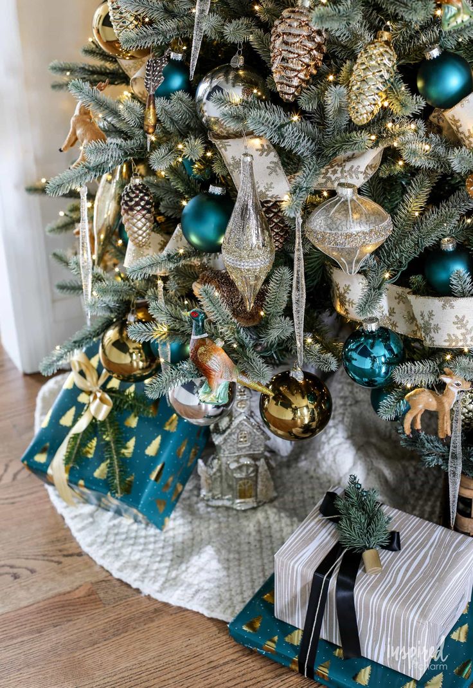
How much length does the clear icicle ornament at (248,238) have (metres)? ~0.22 m.
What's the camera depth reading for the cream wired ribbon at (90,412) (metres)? ~1.84 m.
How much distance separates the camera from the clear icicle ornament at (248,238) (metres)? ~1.48 m.
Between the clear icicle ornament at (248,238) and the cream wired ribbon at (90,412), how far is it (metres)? ~0.53 m.
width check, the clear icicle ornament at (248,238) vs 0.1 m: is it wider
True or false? False.
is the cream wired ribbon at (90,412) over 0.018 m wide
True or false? True.
